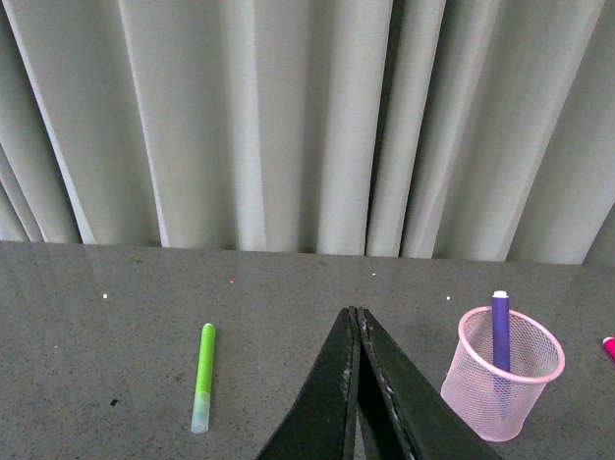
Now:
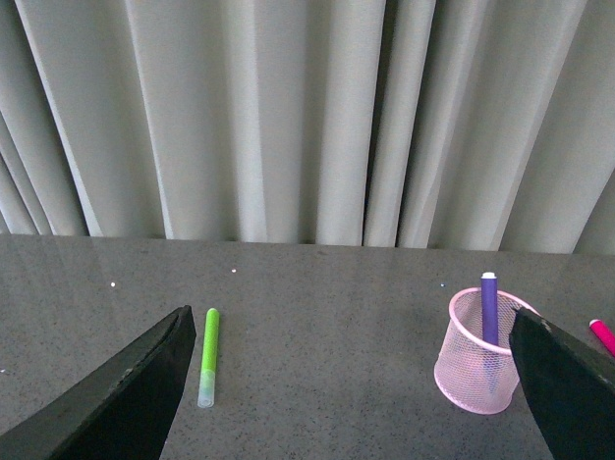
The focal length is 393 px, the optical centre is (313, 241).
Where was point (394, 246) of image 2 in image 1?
[398, 256]
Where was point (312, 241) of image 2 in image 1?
[313, 250]
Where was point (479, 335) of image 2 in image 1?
[490, 359]
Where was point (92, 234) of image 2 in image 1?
[85, 242]
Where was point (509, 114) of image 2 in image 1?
[519, 120]
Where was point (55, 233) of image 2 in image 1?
[47, 241]
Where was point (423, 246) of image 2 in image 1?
[428, 256]
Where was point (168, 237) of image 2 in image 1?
[164, 245]
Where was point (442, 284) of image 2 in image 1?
[448, 298]
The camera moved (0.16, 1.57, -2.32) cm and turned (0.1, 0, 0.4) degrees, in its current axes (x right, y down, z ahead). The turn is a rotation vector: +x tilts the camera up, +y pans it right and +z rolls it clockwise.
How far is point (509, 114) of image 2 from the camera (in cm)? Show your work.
Same point in image 1: (519, 120)
Lens distortion: small
With the camera's turn undone = (519, 120) rotated by (-0.1, 0, -0.4) degrees = (518, 119)
Shift in x = 518 - 509 = 9 px, too small to triangulate
Depth by eye ≈ 55.9 cm
